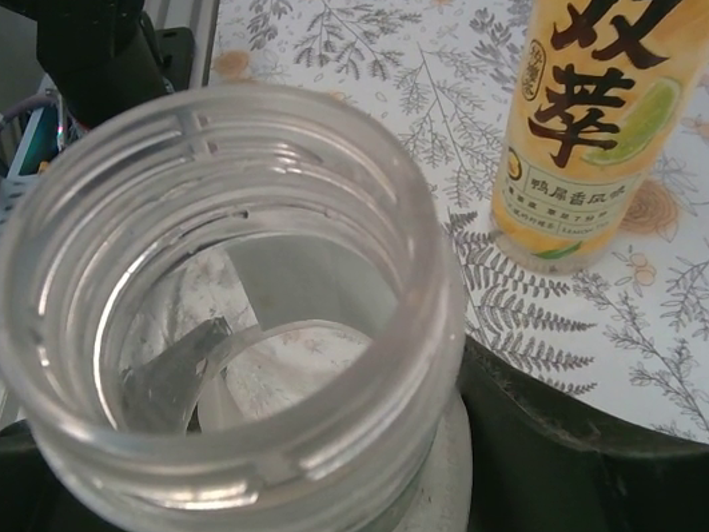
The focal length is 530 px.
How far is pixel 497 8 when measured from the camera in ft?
1.33

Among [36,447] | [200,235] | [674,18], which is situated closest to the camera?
[36,447]

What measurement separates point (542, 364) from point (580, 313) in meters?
0.03

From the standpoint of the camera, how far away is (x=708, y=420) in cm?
22.7

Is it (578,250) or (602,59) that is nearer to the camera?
(602,59)

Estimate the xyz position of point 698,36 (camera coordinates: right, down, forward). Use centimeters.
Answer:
(10.3, -6.9, 16.0)

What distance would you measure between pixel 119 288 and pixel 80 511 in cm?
4.3

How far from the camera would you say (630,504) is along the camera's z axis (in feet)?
0.18

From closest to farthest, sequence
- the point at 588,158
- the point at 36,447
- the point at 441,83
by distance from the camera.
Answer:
the point at 36,447, the point at 588,158, the point at 441,83

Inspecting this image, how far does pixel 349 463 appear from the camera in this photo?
0.07 meters

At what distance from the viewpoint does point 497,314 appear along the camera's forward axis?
10.34 inches

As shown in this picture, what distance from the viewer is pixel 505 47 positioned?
0.38m

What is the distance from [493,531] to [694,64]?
0.16 metres

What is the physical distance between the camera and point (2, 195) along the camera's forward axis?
0.34 meters

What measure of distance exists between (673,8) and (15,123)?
41.1cm

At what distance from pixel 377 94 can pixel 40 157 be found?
0.784 ft

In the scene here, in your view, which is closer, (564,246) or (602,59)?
(602,59)

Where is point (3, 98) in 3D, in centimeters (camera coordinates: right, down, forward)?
(-27.4, -13.1, 39.8)

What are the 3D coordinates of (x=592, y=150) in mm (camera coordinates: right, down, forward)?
(89, -43, 199)

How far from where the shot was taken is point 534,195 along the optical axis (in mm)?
233

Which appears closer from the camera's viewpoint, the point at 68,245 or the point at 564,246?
the point at 68,245

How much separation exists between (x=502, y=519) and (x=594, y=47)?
14.5 cm

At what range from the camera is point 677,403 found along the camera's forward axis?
0.23 metres
